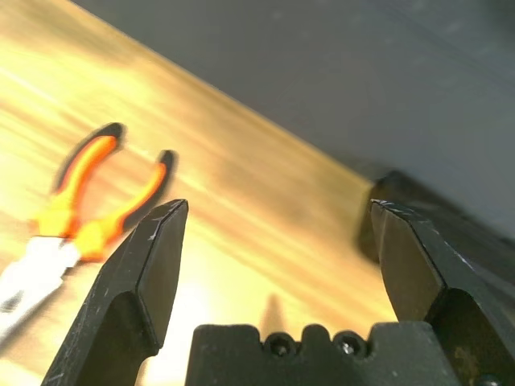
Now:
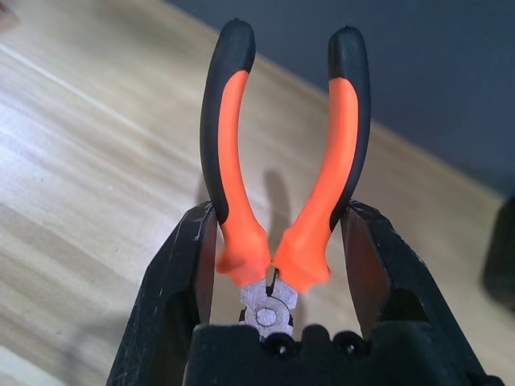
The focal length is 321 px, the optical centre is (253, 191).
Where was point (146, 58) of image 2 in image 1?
[71, 51]
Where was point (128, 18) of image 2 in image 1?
[57, 21]
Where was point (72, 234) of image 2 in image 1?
out of view
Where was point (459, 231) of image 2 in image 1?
[336, 201]
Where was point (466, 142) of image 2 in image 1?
[334, 129]
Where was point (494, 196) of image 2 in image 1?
[363, 178]
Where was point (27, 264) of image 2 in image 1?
out of view
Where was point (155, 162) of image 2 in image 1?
[68, 129]
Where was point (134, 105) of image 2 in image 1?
[54, 84]
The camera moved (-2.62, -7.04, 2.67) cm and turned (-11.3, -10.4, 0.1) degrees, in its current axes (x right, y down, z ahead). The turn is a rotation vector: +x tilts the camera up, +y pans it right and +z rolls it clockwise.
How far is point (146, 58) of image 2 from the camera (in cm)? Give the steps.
Same point in image 1: (71, 51)
Lens distortion: small
Corrected for the turn = (71, 51) rotated by (11.3, 10.4, -0.1) degrees = (126, -16)
Parallax in y = -16 - 58 = -74 px
Pixels from centre = -16 - 191 = -207 px
Depth = (focal length · move down - pixels from centre · move ahead) / parallax = (321 · (-7.04) - (-207) · 2.67) / (-74) = (-2259.84 - (-552.69)) / (-74) = -1707.15 / (-74) = 23.1 cm
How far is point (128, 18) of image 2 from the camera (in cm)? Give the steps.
Same point in image 1: (57, 21)
Lens distortion: small
Corrected for the turn = (57, 21) rotated by (11.3, 10.4, -0.1) degrees = (110, -48)
Parallax in y = -48 - 18 = -66 px
Pixels from centre = -48 - 191 = -239 px
Depth = (focal length · move down - pixels from centre · move ahead) / parallax = (321 · (-7.04) - (-239) · 2.67) / (-66) = (-2259.84 - (-638.13)) / (-66) = -1621.71 / (-66) = 24.6 cm
